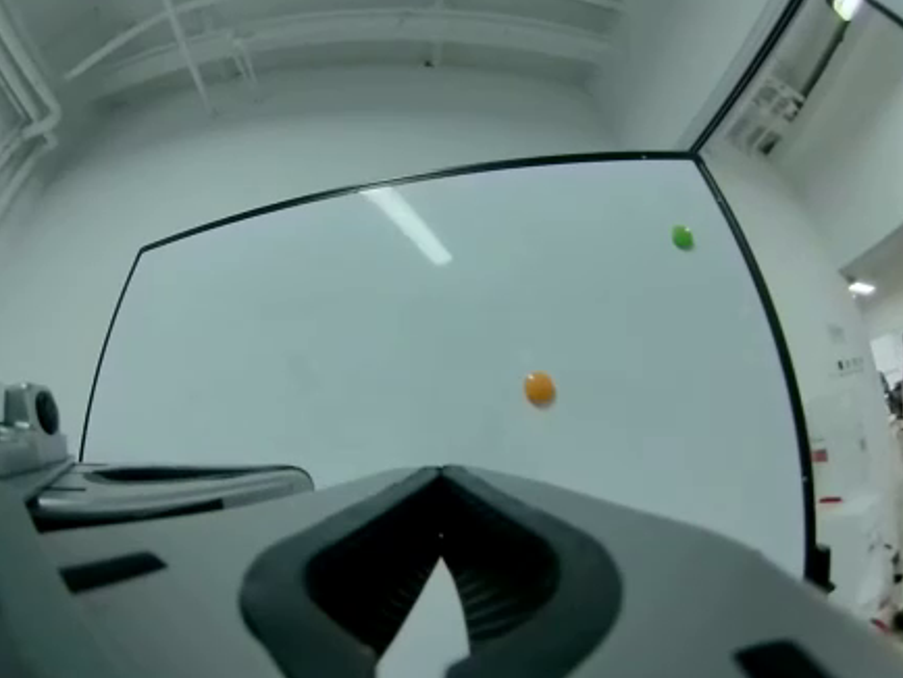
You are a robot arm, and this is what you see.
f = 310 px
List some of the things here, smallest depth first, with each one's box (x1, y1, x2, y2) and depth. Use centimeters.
1. orange round magnet: [524, 372, 556, 408], 31.3 cm
2. whiteboard: [83, 158, 805, 574], 32.4 cm

